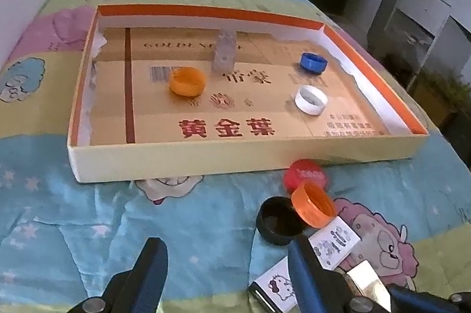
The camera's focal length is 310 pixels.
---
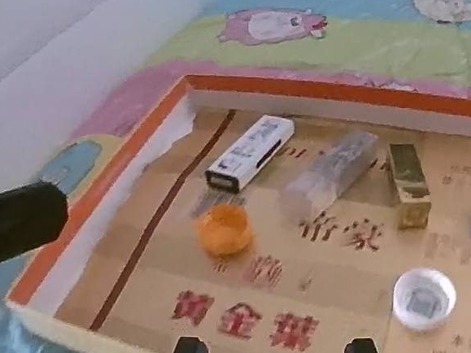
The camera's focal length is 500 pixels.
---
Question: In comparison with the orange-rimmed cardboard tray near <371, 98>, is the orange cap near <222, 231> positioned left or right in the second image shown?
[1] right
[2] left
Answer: 2

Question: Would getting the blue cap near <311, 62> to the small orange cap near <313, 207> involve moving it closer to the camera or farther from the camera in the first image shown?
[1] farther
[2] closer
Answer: 2

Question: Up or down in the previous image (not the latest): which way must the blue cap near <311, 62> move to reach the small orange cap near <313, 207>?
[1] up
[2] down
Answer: 2

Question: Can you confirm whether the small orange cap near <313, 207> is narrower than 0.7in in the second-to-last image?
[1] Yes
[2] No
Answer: 2

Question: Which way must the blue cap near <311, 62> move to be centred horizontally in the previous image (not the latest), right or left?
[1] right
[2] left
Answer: 2

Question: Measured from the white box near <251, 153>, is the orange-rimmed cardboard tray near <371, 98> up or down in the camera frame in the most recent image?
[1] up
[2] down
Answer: 1

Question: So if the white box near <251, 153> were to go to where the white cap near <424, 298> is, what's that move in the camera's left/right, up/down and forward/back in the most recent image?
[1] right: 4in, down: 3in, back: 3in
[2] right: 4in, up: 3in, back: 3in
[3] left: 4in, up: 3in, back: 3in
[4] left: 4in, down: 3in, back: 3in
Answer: 1

